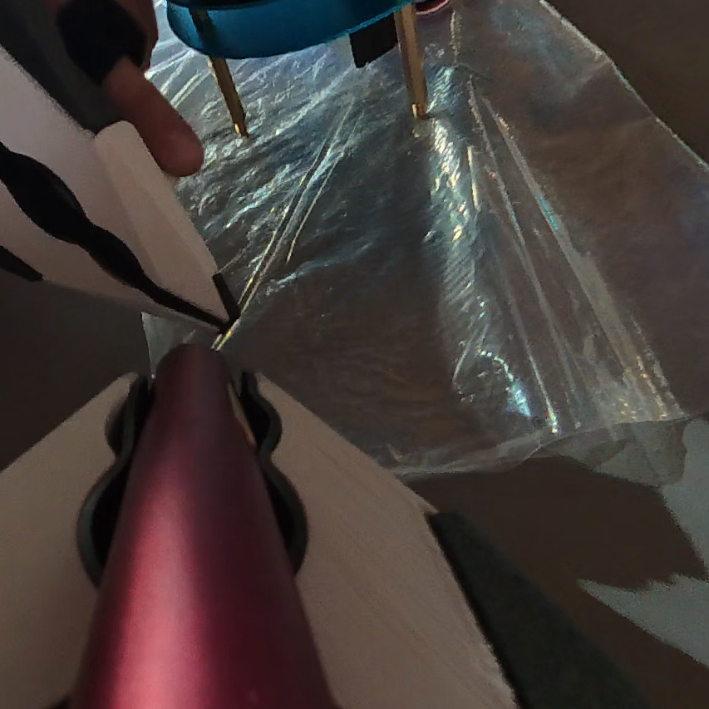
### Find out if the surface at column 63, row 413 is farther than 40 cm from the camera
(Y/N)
N.

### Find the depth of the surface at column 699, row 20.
26 cm.

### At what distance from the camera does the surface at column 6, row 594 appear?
7 cm.

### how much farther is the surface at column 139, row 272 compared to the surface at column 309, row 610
13 cm.

